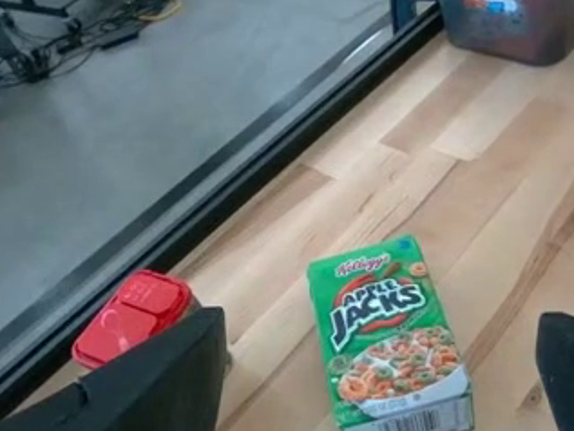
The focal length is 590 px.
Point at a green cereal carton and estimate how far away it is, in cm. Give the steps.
Position in the image: (393, 368)
Opposite edges: (324, 362), (448, 329)
Size in the image = √((448 - 324)² + (362 - 329)²) = 128 px
Physical size ≈ 7.4 cm
Distance from the camera = focal length × physical size / size in the image = 590 × 7.4 / 128 = 34.1 cm
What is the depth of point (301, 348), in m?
0.399
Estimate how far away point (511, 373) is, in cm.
35.3
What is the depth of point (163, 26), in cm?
305.7
